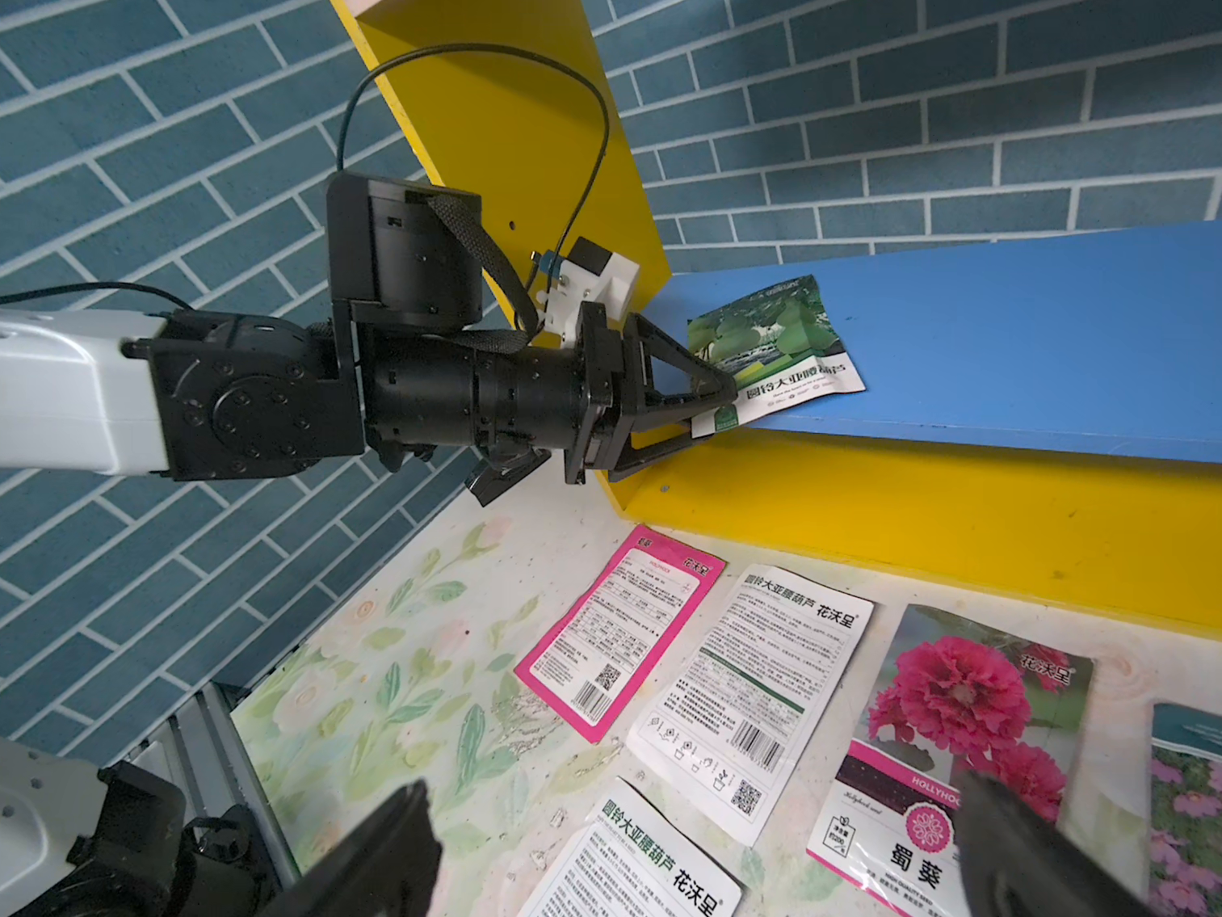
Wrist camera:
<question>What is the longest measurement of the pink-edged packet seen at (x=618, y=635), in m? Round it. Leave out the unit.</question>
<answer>0.17</answer>
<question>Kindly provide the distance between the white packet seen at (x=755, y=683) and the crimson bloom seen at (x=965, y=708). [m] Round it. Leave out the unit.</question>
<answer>0.14</answer>
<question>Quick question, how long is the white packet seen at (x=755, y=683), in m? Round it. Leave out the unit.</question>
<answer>0.18</answer>
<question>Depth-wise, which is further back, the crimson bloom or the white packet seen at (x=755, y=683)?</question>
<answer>white packet</answer>
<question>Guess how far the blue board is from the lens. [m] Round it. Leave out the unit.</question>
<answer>0.32</answer>
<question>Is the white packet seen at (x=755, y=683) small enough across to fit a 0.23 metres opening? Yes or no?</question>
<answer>yes</answer>
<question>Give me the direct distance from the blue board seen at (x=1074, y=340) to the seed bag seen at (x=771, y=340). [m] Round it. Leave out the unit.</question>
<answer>0.19</answer>
